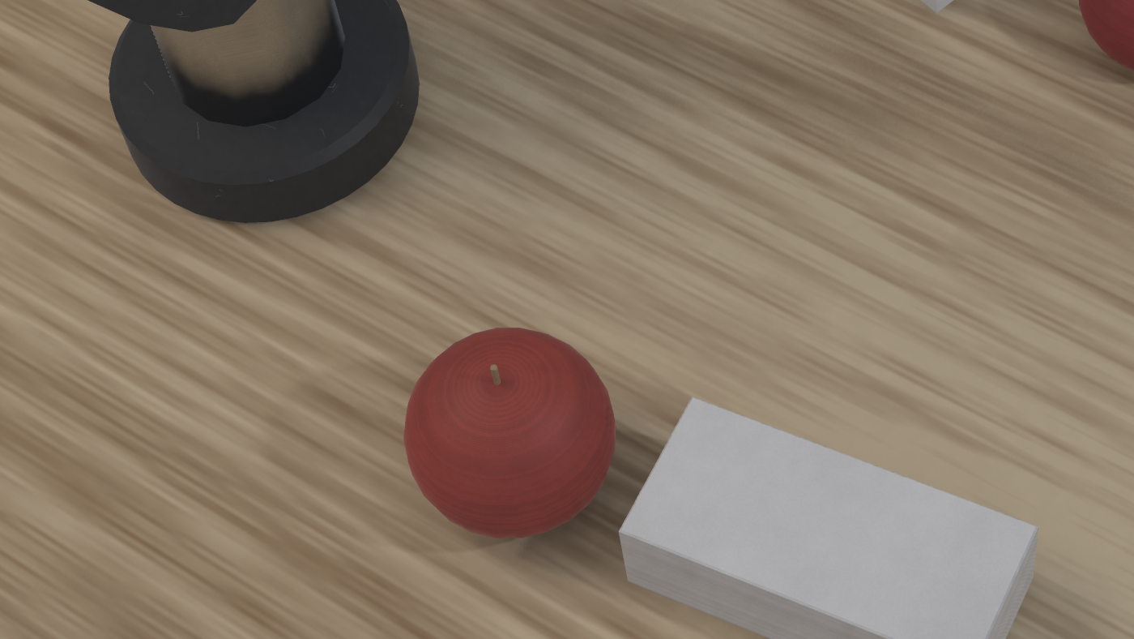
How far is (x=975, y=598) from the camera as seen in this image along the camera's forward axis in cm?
88.9

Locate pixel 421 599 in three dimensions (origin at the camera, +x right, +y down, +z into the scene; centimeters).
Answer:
(-5.5, 10.6, 95.8)

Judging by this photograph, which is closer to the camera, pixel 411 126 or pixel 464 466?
pixel 464 466

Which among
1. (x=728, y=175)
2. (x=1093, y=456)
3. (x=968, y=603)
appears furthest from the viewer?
(x=728, y=175)

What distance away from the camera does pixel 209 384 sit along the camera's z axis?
1021mm

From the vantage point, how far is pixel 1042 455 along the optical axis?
963mm

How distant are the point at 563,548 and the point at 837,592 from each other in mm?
119

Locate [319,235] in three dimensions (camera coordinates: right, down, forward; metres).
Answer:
(-0.103, -0.035, 1.055)

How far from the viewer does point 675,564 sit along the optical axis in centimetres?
91.9

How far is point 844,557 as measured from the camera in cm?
90.3

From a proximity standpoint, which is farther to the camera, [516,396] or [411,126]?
[411,126]

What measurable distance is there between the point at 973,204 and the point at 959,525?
174 mm

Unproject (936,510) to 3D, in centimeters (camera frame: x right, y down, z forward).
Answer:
(13.3, 6.8, 90.9)

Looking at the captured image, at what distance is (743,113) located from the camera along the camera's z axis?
1.07 m

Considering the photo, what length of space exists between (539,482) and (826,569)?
0.11 meters

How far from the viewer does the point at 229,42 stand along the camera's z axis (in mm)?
1001

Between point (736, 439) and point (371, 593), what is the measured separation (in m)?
0.15

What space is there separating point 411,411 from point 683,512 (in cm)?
10.8

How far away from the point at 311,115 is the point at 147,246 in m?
0.09

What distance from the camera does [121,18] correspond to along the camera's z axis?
1132 mm

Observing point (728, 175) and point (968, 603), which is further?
point (728, 175)

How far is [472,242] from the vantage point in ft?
3.43

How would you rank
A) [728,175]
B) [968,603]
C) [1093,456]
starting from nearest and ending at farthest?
[968,603], [1093,456], [728,175]
